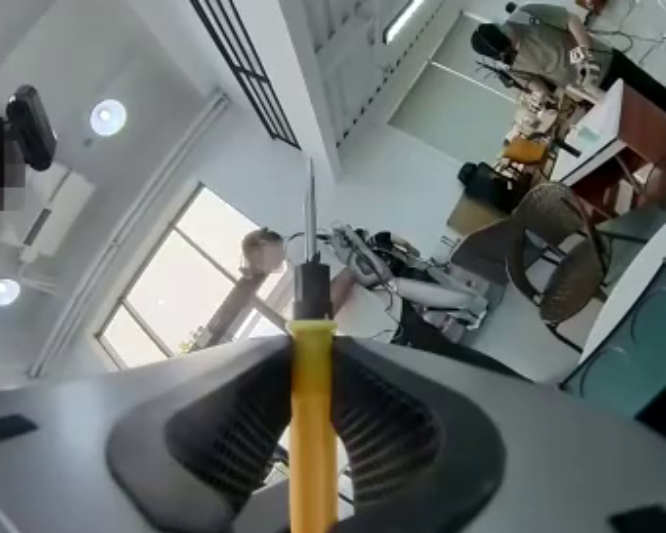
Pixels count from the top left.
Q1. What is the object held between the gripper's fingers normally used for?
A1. It is normally used for turning screws to tighten or loosen them.

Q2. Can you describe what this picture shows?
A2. A gripper with dark fingers holds a yellow and black screwdriver upright in a tilted view of a bright room, with people, chairs and tables in the background.

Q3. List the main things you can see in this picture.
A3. Screwdriver, gripper fingers, two people, chairs, tables, window, ceiling lights

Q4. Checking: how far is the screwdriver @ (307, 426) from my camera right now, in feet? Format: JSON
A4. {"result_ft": 0.4}

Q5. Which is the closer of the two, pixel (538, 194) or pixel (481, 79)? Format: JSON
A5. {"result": "pixel (538, 194)"}

